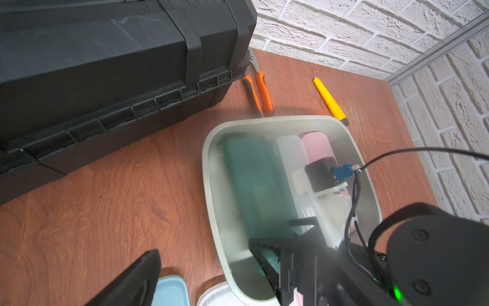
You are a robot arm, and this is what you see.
How far apart sideways are the gripper tips and the translucent green pencil case at column 248, row 179, and in what direction? Answer: From here, 1.4 cm right.
Side offset from my fingertips to the grey-green storage box at column 208, row 185? Answer: 4.5 cm left.
The translucent green pencil case at column 248, row 179 — how far ahead of the fingertips along the approach axis? Answer: Approx. 19.2 cm.
